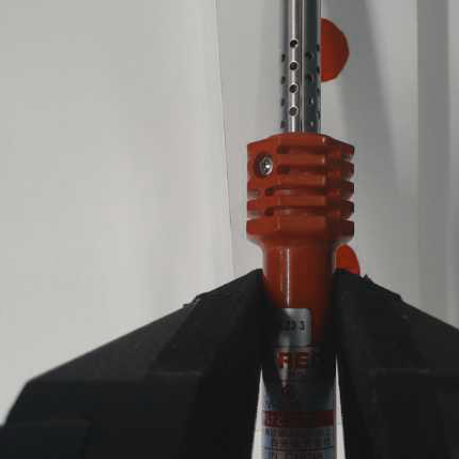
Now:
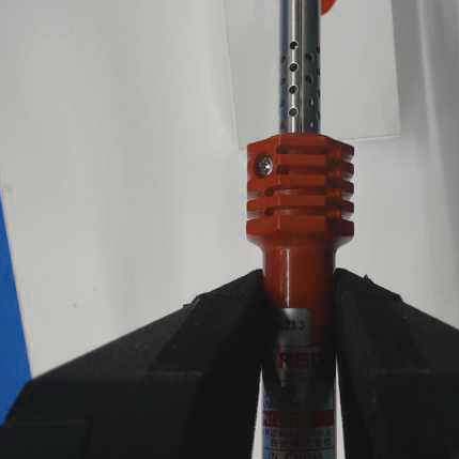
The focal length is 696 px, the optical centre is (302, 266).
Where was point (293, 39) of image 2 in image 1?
moved
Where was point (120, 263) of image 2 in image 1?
out of view
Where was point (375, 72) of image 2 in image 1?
hidden
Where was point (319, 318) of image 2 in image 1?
moved
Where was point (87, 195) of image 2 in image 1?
hidden
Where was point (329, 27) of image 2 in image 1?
hidden
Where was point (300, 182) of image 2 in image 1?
moved
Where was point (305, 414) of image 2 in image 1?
moved
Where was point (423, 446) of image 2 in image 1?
on the gripper
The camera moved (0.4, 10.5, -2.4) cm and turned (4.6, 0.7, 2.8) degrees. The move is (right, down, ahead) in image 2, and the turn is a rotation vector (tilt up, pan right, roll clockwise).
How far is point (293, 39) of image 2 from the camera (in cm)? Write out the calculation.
In image 1: it moved, so can't triangulate
Estimated depth ≈ 15.5 cm
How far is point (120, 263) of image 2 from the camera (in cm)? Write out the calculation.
In image 1: out of view, so can't triangulate
Estimated depth ≈ 24.7 cm
